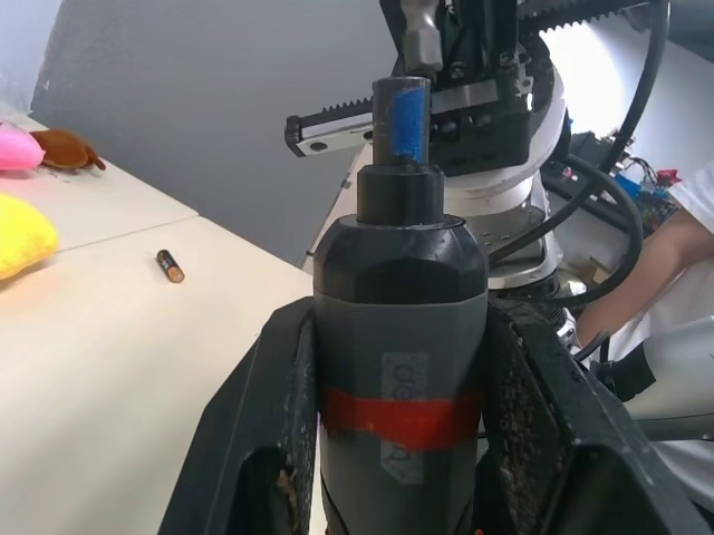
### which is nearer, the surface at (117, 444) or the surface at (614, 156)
surface at (614, 156)

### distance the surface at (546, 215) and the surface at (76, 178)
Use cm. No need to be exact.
57

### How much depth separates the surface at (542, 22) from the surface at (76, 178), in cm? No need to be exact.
42

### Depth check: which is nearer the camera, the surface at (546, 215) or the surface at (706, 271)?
surface at (546, 215)

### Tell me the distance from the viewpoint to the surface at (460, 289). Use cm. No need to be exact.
8

